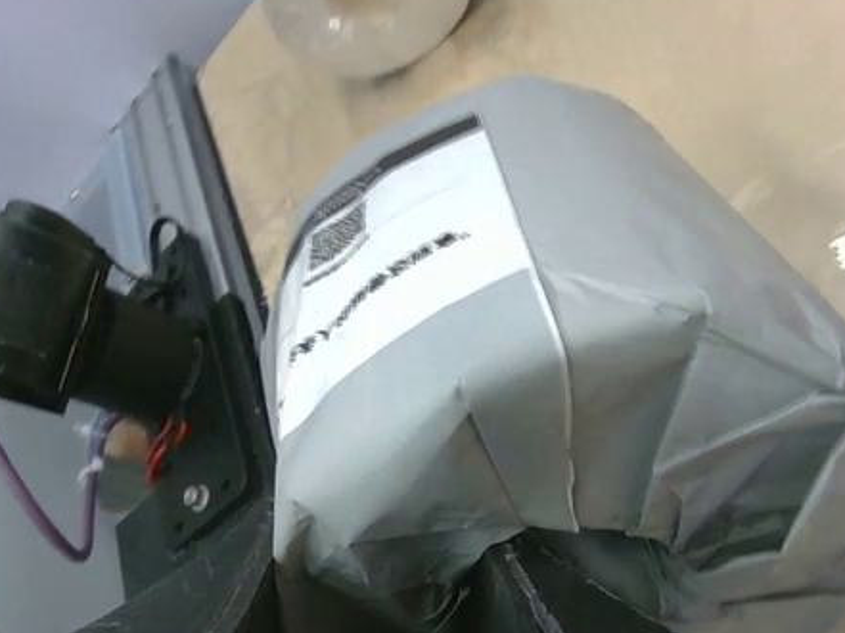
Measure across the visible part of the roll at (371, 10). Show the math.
Physical size ≈ 9.4 cm
Endpoints: (265, 10), (464, 10)
Size in the image = 464 - 265 = 199 px
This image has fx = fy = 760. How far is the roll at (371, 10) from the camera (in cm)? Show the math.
Distance from the camera = focal length × physical size / size in the image = 760 × 9.4 / 199 = 35.9 cm
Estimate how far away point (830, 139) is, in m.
0.235
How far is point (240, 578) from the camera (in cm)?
9.6
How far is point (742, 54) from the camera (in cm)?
26.3
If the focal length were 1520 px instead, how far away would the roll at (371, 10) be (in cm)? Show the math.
Distance from the camera = focal length × physical size / size in the image = 1520 × 9.4 / 199 = 71.8 cm
